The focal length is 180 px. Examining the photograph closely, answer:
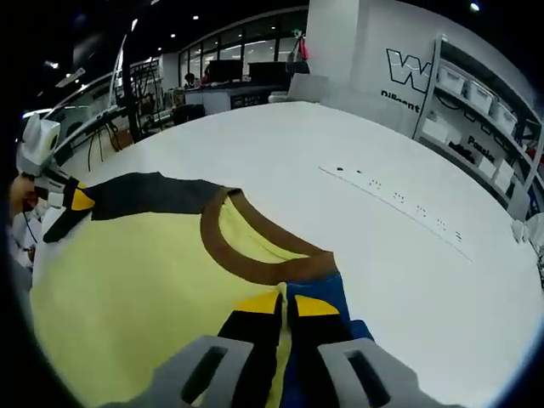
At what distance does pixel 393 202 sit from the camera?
0.28 metres

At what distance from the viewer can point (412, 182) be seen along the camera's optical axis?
0.30 metres

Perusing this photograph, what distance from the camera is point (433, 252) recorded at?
0.594 ft

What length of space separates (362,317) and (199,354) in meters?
0.18

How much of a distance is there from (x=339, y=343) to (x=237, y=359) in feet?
0.13

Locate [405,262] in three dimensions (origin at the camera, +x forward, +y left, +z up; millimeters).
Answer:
(192, -165, -67)

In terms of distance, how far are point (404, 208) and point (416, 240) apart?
0.07 m

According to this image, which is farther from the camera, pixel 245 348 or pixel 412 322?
pixel 412 322

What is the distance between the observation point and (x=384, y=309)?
0.520 feet

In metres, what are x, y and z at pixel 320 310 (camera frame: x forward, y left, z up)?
(0.084, -0.020, -0.053)

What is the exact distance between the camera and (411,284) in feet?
0.54

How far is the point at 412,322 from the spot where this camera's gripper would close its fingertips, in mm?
150

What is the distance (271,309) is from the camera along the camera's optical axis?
85 millimetres

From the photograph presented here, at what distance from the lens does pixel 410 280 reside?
0.17 meters

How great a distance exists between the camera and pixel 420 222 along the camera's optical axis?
0.745ft

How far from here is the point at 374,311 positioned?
0.16 metres

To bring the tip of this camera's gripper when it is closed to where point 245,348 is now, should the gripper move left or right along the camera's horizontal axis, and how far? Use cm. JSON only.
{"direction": "left", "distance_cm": 2.5}

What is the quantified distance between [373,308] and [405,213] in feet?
0.57

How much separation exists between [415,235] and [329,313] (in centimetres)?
22.3

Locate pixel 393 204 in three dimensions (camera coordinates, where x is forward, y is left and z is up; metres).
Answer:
(0.278, -0.202, 0.014)
